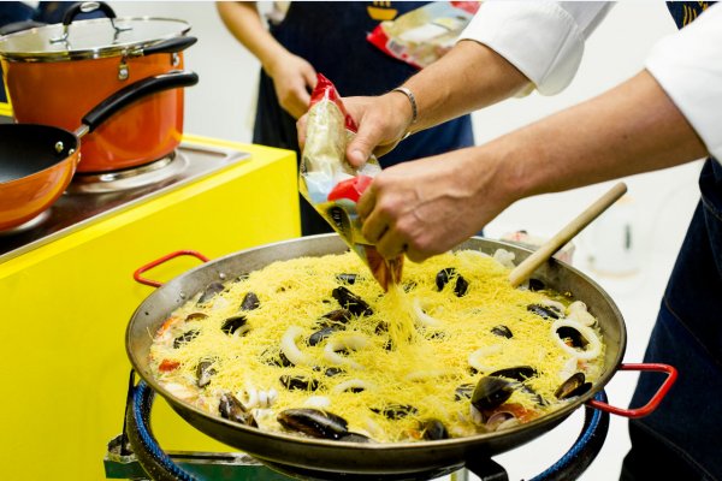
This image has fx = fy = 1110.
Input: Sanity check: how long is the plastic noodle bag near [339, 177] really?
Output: 9.5 inches.
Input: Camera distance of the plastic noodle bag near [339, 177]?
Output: 47.2 inches.
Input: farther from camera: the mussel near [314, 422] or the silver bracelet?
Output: The silver bracelet.
